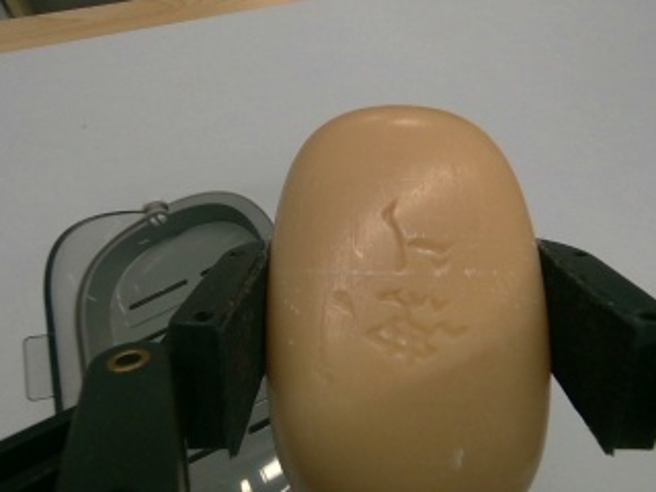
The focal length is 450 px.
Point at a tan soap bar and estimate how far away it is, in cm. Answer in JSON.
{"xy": [411, 372], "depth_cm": 7.5}
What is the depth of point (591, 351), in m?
0.076
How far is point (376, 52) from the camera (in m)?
0.332
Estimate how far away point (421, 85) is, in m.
0.317
